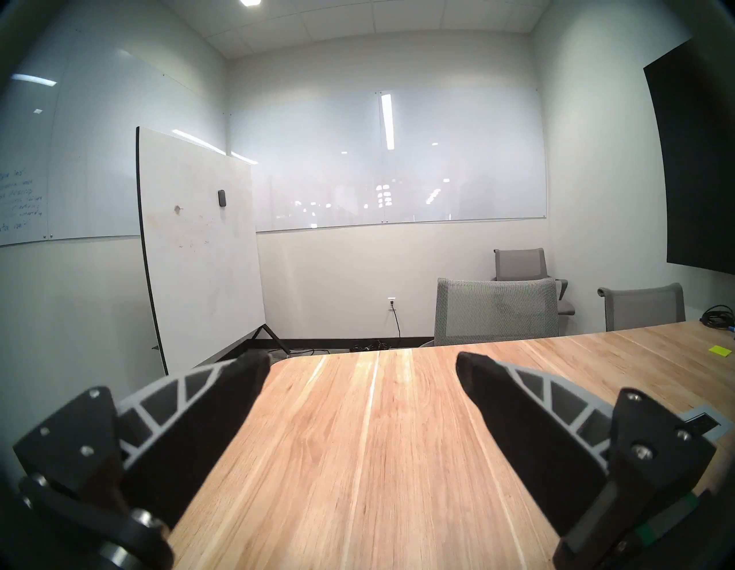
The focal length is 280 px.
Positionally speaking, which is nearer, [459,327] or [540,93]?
[459,327]

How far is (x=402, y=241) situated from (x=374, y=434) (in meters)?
2.176

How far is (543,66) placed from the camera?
2.003m

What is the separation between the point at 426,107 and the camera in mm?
2337

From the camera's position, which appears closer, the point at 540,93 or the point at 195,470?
the point at 195,470

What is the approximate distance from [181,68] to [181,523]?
283.6 cm

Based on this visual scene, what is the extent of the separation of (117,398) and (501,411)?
2038 mm

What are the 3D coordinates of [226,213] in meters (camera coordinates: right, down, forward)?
(-1.074, -0.536, 2.092)

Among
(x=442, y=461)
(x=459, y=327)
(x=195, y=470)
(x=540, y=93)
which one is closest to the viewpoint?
(x=195, y=470)

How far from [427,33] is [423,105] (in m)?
0.726

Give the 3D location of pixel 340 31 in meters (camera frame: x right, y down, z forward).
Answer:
(-0.225, -2.279, 2.212)

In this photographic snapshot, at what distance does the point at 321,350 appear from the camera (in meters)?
2.779

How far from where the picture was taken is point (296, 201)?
102.52 inches

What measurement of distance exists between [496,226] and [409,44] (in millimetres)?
1847

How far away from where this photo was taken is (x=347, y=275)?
2640mm

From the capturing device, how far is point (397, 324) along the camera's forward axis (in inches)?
104.36

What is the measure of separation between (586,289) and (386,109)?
7.224 feet

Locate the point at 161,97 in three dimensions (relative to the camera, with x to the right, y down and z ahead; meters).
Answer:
(-1.474, -1.337, 1.684)

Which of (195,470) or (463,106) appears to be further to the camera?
(463,106)

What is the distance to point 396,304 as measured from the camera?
262.1 cm

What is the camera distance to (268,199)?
8.643ft

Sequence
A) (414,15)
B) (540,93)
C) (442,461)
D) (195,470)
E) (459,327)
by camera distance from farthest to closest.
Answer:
1. (540,93)
2. (414,15)
3. (459,327)
4. (442,461)
5. (195,470)

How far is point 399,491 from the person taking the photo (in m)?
0.356
